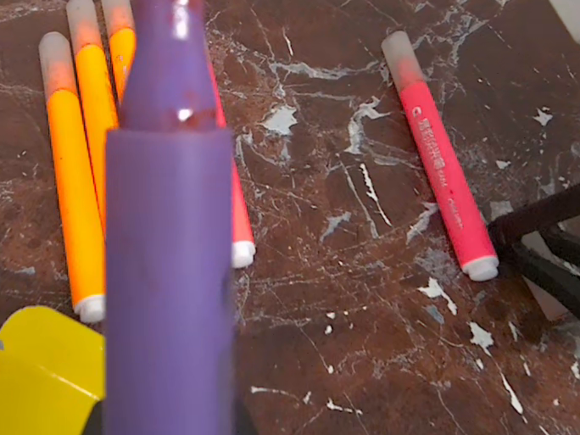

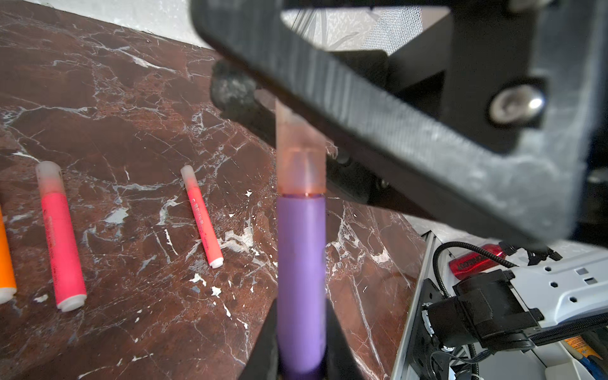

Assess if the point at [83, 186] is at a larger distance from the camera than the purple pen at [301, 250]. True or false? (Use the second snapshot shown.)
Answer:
true
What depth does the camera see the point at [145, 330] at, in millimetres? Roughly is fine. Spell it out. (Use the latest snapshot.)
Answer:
one hundred eighty-two millimetres
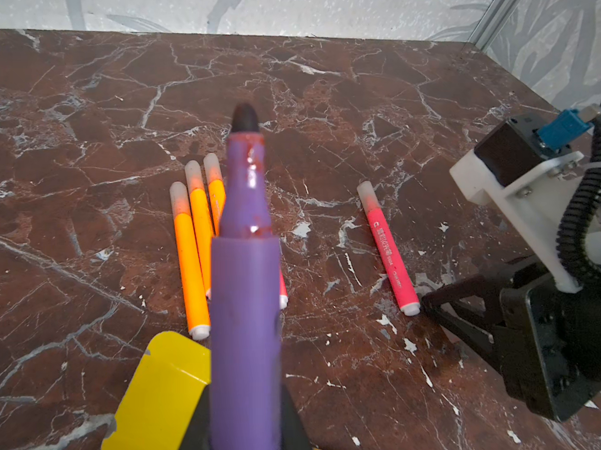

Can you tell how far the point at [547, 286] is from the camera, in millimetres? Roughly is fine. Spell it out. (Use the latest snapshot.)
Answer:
one hundred eighty-six millimetres
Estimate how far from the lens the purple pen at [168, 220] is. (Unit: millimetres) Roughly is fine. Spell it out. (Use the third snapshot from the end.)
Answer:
fifty-nine millimetres
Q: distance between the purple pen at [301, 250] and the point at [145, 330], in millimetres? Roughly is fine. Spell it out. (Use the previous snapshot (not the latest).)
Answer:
two hundred six millimetres
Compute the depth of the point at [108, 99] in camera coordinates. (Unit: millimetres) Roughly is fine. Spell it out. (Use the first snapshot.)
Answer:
two hundred fifty millimetres
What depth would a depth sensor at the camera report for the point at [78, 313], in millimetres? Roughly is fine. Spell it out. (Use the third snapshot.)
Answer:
one hundred ninety-three millimetres
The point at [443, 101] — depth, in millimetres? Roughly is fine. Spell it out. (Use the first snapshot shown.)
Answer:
three hundred thirty-eight millimetres
